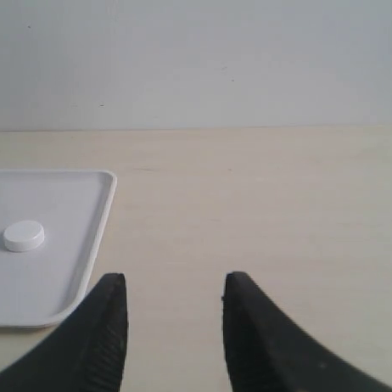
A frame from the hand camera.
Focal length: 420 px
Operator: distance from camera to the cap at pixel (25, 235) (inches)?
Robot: 17.1 in.
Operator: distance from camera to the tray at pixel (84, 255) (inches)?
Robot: 16.4 in.
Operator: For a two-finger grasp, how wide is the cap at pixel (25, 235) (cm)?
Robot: 4.0 cm.
